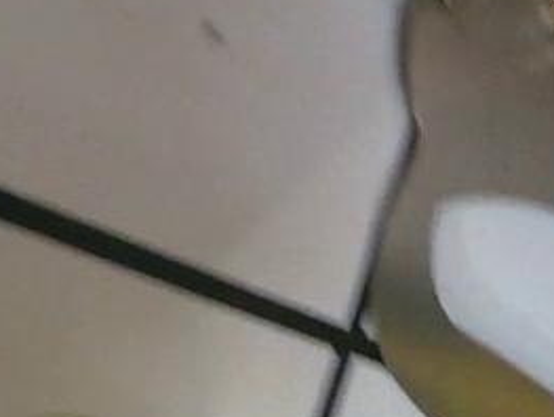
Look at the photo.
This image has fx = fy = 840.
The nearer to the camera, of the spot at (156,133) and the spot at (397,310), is the spot at (156,133).
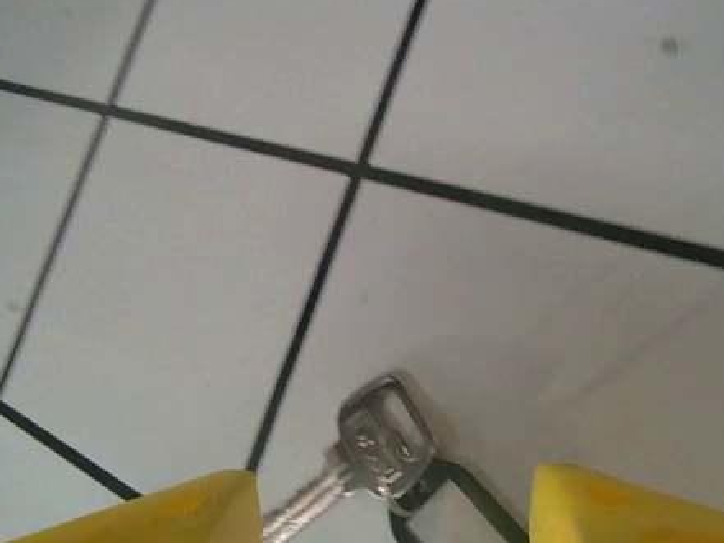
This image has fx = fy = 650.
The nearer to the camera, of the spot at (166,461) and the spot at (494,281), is the spot at (494,281).
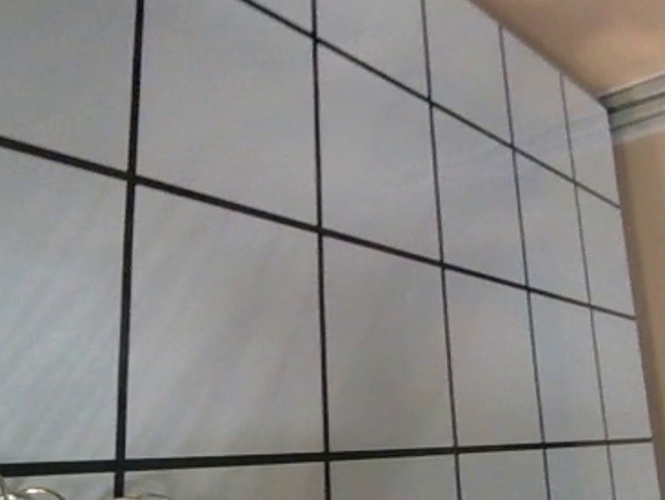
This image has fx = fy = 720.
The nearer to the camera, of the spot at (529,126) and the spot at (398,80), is the spot at (398,80).
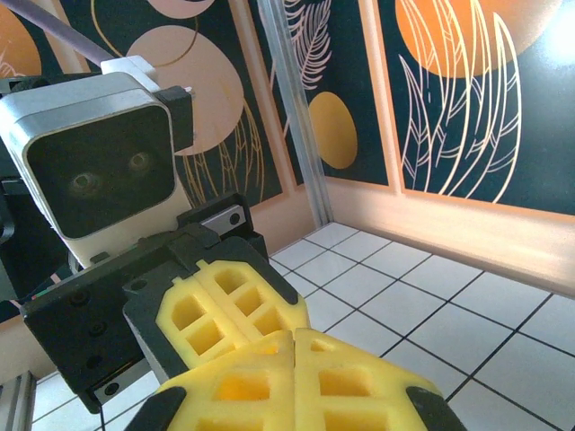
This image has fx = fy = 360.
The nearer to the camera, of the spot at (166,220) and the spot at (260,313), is the spot at (260,313).
